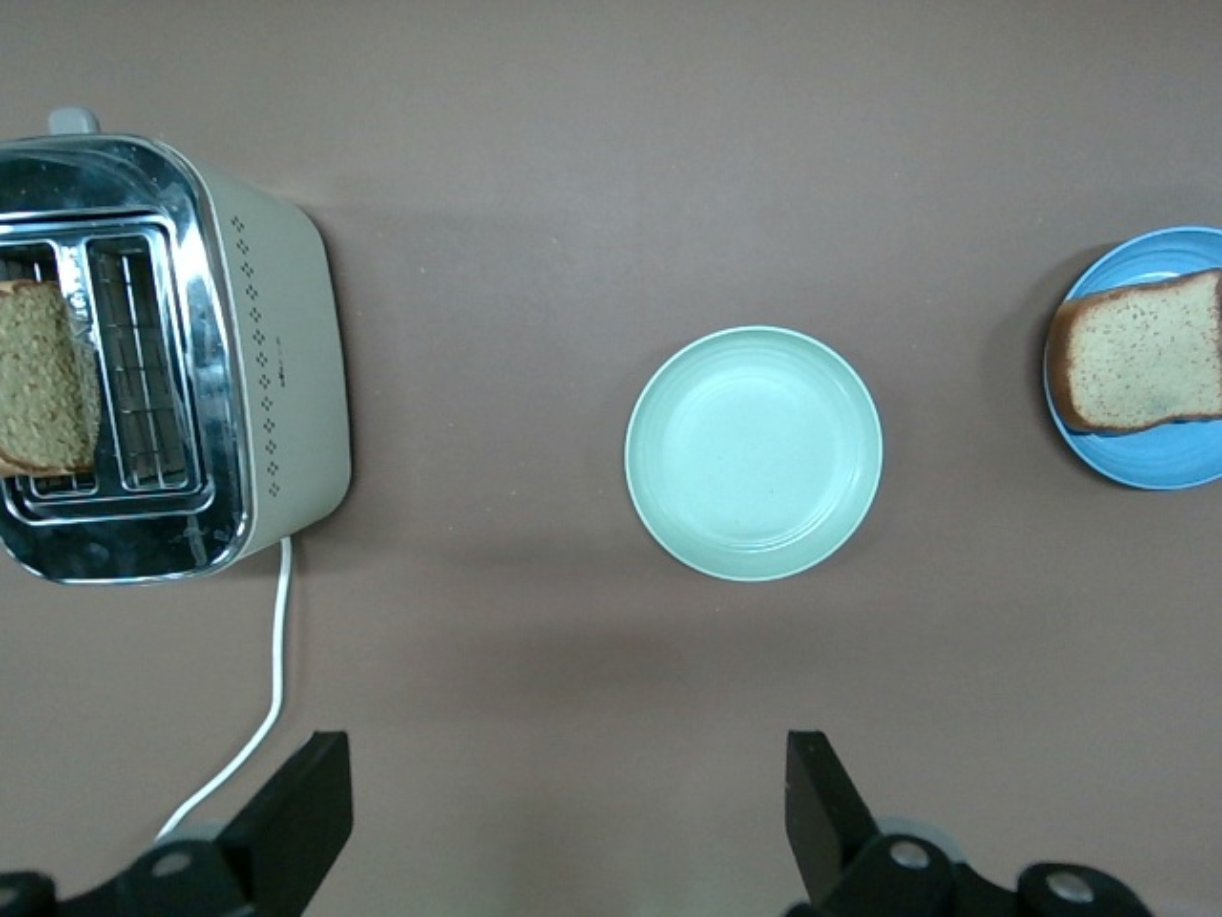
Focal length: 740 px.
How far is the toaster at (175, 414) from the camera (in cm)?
41.3
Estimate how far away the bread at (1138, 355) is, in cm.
56.8
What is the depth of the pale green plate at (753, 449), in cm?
57.7
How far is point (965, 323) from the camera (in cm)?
58.1
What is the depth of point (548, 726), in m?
0.63
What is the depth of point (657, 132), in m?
0.56
